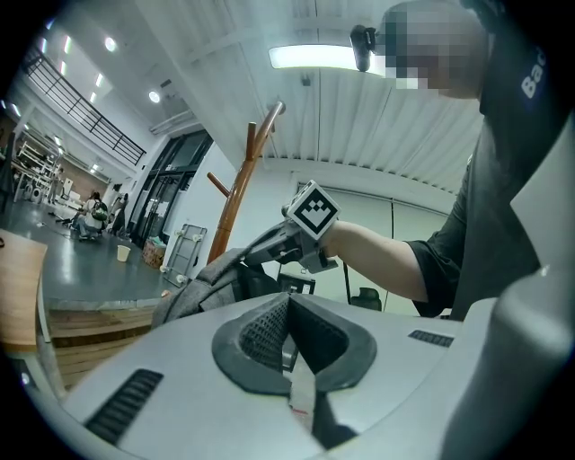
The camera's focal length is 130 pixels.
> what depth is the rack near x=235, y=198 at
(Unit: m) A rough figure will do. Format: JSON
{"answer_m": 0.3}
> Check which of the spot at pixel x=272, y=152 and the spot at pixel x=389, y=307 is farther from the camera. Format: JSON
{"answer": "spot at pixel x=272, y=152"}
